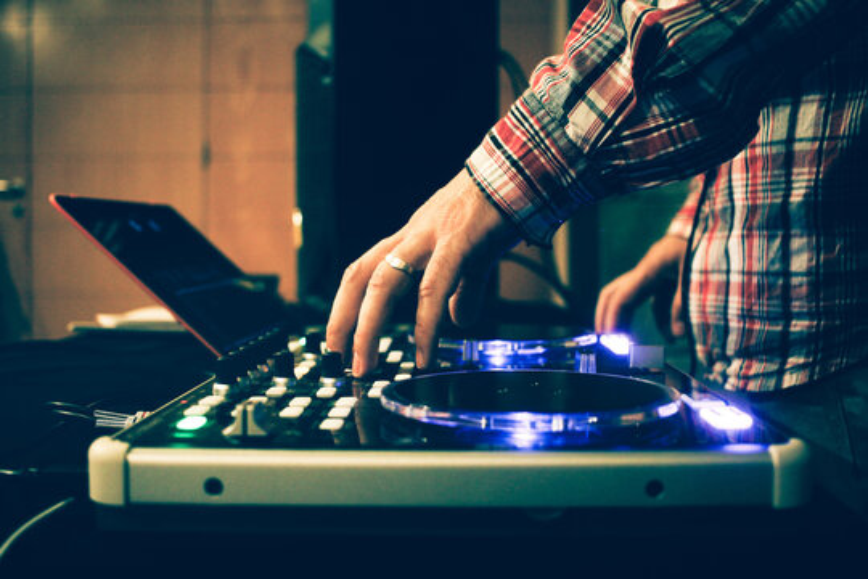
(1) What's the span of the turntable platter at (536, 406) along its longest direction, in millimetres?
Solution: Best guess, 129 mm.
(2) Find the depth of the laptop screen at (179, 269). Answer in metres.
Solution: It's 0.601 m away.
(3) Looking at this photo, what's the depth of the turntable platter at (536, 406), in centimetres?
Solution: The depth is 34.9 cm.
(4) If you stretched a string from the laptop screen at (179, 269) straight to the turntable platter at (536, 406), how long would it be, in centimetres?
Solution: My estimate is 35.0 cm.
